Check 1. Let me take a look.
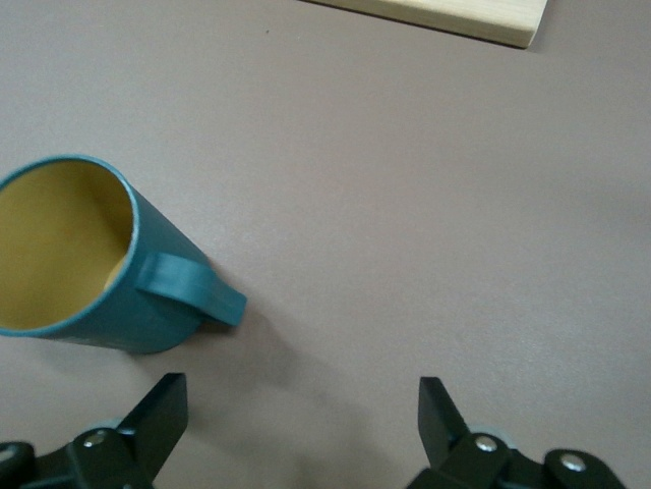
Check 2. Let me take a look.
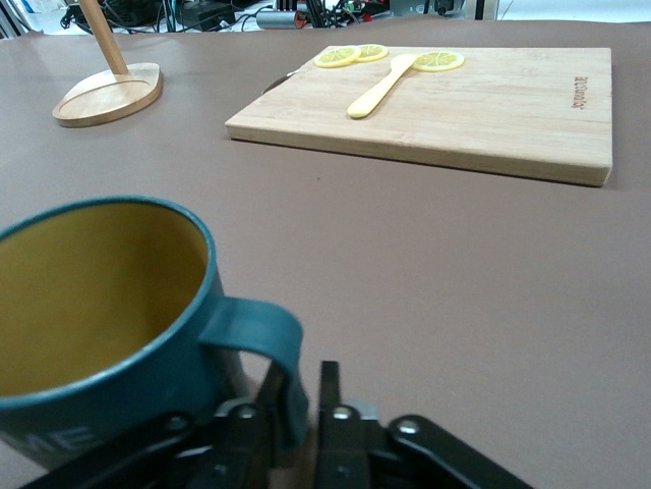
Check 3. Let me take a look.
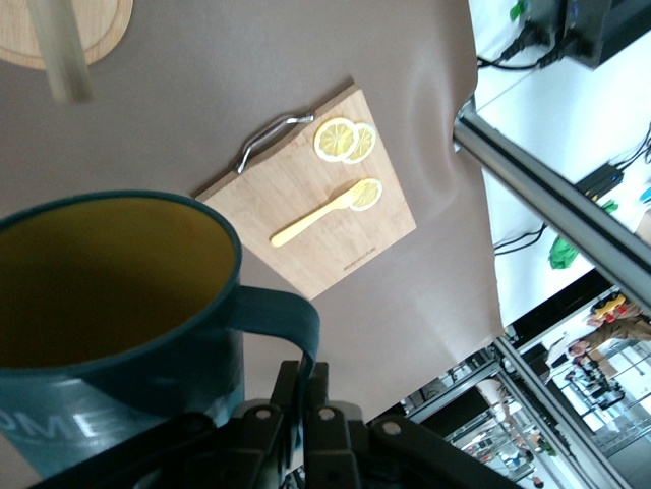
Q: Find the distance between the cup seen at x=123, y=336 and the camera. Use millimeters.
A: Looks like 171 millimetres.
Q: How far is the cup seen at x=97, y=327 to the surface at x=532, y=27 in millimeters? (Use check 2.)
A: About 584 millimetres, straight-line.
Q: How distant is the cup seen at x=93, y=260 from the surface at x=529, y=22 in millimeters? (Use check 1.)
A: Estimated: 334 millimetres.
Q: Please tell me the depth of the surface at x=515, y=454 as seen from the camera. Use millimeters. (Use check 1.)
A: Estimated at 106 millimetres.
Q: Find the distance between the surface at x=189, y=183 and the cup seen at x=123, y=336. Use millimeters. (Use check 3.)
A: They're about 326 millimetres apart.
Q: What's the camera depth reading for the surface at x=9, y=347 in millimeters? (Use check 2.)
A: Somewhere near 128 millimetres.
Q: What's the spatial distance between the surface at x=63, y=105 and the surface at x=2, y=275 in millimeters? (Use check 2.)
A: Looks like 519 millimetres.
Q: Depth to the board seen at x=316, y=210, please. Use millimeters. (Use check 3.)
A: 570 millimetres.
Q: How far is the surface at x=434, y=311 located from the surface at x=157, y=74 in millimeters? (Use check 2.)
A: They're about 558 millimetres apart.
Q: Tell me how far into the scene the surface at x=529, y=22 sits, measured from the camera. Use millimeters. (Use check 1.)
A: The depth is 282 millimetres.
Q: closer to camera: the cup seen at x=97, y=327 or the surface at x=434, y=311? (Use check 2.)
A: The closer one is the cup seen at x=97, y=327.
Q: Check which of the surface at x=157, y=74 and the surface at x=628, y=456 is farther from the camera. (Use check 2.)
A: The surface at x=157, y=74 is more distant.
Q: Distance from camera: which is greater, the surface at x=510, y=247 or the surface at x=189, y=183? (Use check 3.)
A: The surface at x=510, y=247 is further away.
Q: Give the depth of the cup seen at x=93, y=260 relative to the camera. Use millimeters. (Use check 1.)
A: The cup seen at x=93, y=260 sits about 229 millimetres away.
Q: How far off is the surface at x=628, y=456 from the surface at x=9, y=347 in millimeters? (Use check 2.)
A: Approximately 224 millimetres.
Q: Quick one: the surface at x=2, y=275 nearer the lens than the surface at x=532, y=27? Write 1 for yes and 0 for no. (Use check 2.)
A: 1
